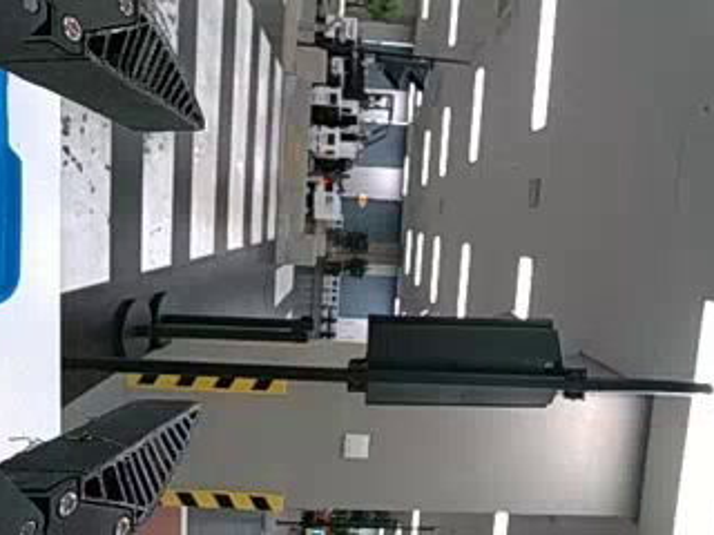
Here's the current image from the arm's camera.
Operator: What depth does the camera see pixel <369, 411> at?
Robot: 97.5 in
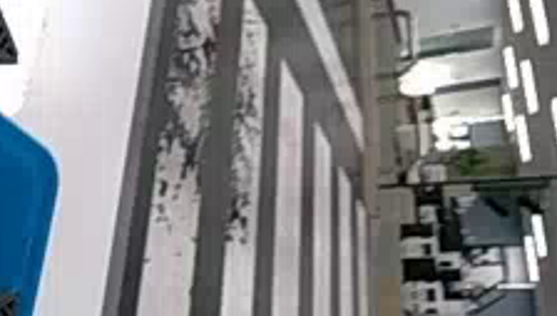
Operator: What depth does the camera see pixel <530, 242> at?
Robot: 351.9 in
